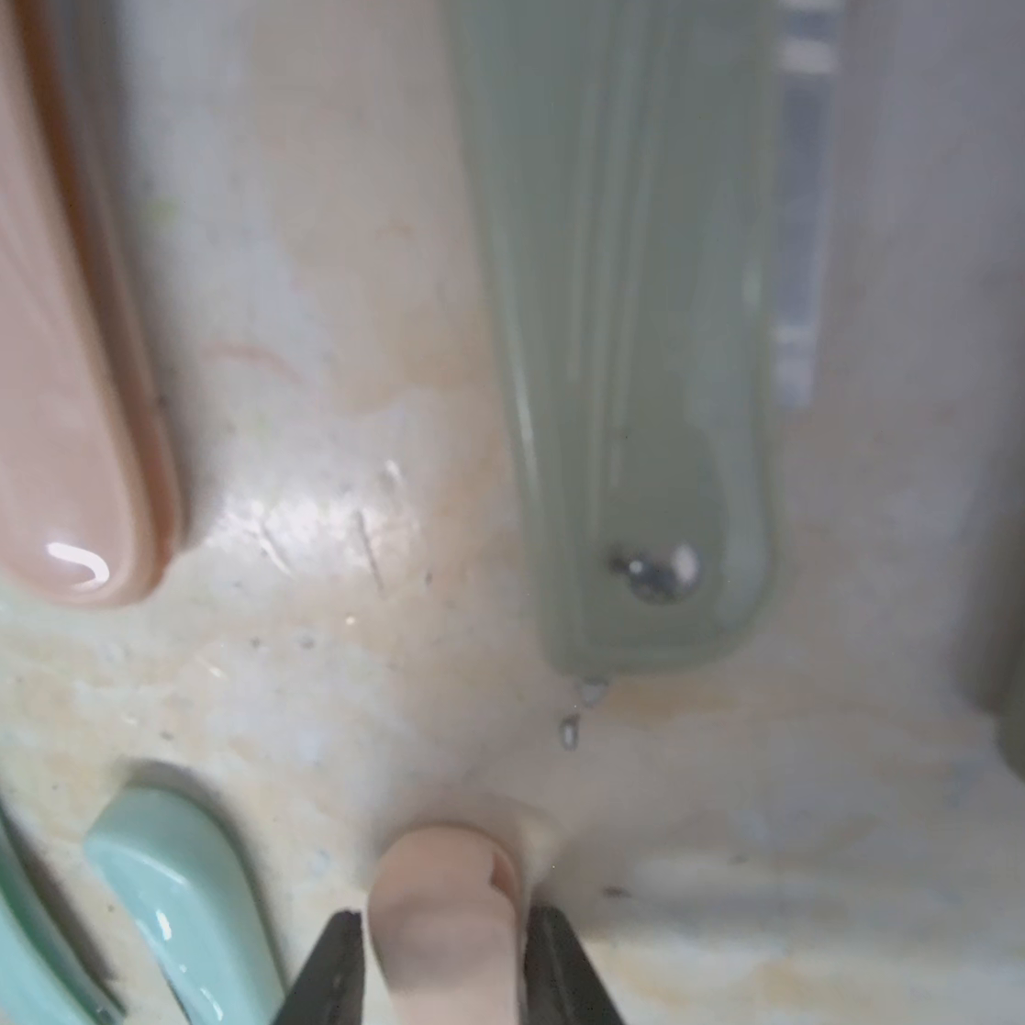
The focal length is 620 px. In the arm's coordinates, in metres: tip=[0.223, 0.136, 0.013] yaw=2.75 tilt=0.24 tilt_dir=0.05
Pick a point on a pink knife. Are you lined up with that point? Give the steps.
Pink knife: pixel (428, 874)
Where the gripper would land: (455, 922)
Error right in the image ~ -0.003 m
Error up in the image ~ 0.014 m
Image right, in the arm's axes = (cos(yaw), sin(yaw)) = (cos(2.75), sin(2.75)) = (-0.924, 0.382)
Image up, in the arm's axes = (-sin(yaw), cos(yaw)) = (-0.382, -0.924)
Move = error right * image right + error up * image up = -0.003 * (-0.924, 0.382) + 0.014 * (-0.382, -0.924) = (-0.003, -0.014) m
New position = tip + move = (0.223, 0.136) + (-0.003, -0.014) = (0.220, 0.122) m
Length of the move = sqrt((-0.003)**2 + (-0.014)**2) = 0.014 m
Lined up (within 0.02 m)? 0.014 < 0.02, so yes
